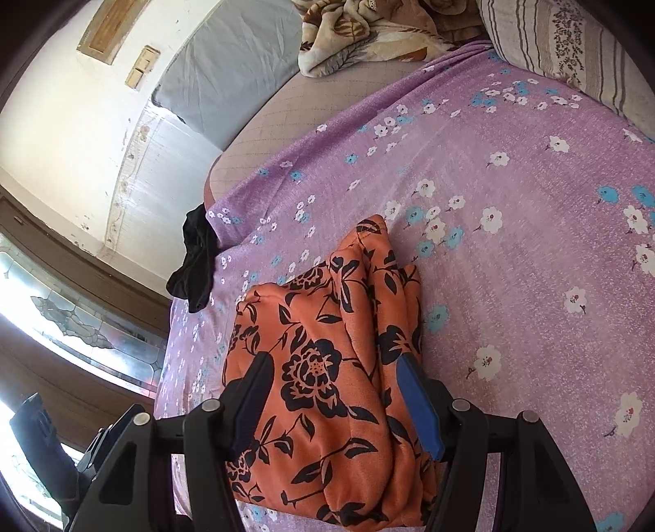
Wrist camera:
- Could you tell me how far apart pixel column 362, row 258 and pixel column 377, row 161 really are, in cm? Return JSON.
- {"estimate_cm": 22.9}
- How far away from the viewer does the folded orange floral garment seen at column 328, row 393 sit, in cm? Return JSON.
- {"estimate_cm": 17.5}
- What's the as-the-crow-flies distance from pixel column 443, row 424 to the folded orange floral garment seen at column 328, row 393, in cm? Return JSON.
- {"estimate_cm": 11.9}
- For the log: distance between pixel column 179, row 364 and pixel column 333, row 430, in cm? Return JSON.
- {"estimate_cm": 65.3}
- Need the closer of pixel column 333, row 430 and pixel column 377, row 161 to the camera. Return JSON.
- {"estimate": "pixel column 333, row 430"}
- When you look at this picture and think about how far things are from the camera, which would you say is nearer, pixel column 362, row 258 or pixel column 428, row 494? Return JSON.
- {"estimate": "pixel column 428, row 494"}
